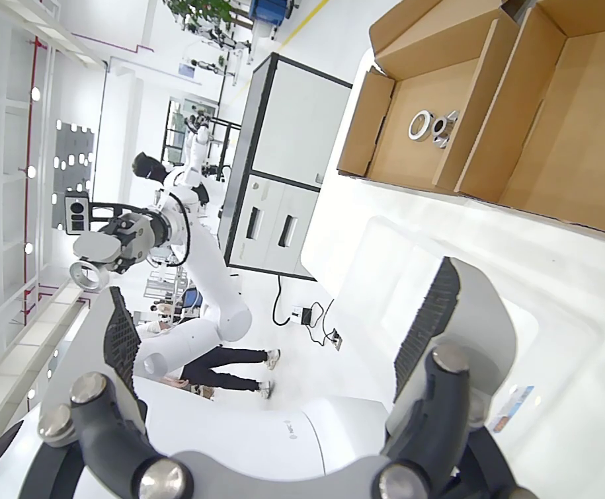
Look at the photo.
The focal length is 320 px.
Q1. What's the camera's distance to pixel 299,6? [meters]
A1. Pixel 299,6 sits 4.21 metres from the camera.

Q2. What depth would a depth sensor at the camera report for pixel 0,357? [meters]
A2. Pixel 0,357 appears at a camera distance of 4.68 metres.

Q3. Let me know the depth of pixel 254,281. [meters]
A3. From the viewpoint of this photo, pixel 254,281 is 4.13 metres away.

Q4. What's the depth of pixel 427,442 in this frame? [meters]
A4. Measured from the camera, pixel 427,442 is 0.06 metres away.

